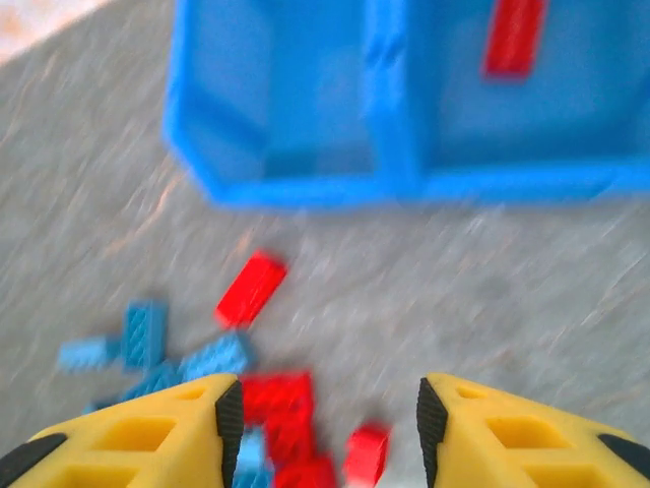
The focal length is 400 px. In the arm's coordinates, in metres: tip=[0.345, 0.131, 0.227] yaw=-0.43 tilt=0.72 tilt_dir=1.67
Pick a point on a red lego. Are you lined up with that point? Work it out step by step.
Red lego: pixel (262, 273)
Where the gripper would land, going straight down: (448, 330)
Error right in the picture: about -0.137 m
Error up in the picture: about 0.043 m
Picture right, in the arm's axes = (cos(yaw), sin(yaw)) = (cos(-0.43), sin(-0.43)) = (0.909, -0.417)
Picture up, in the arm's axes = (-sin(yaw), cos(yaw)) = (0.417, 0.909)
Move = error right * picture right + error up * picture up = -0.137 * (0.909, -0.417) + 0.043 * (0.417, 0.909) = (-0.107, 0.096) m
Target = tip + move = (0.345, 0.131) + (-0.107, 0.096) = (0.238, 0.227) m
Length of the move = sqrt((-0.107)^2 + 0.096^2) = 0.144 m
Lined up (within 0.02 m)? 0.144 >= 0.02, so no
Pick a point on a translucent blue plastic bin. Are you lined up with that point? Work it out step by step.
Translucent blue plastic bin: pixel (308, 104)
Where the gripper would land, going straight down: (448, 330)
Error right in the picture: about -0.111 m
Error up in the picture: about 0.193 m
Picture right, in the arm's axes = (cos(yaw), sin(yaw)) = (cos(-0.43), sin(-0.43)) = (0.909, -0.417)
Picture up, in the arm's axes = (-sin(yaw), cos(yaw)) = (0.417, 0.909)
Move = error right * picture right + error up * picture up = -0.111 * (0.909, -0.417) + 0.193 * (0.417, 0.909) = (-0.020, 0.222) m
Target = tip + move = (0.345, 0.131) + (-0.020, 0.222) = (0.325, 0.353) m
Length of the move = sqrt((-0.020)^2 + 0.222^2) = 0.223 m
Lined up (within 0.02 m)? 0.223 >= 0.02, so no
